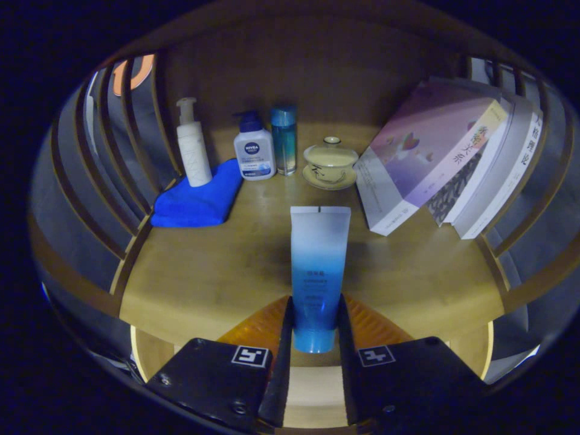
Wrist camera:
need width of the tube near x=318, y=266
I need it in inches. 1.3 inches
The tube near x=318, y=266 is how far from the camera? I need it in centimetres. 11.6 centimetres
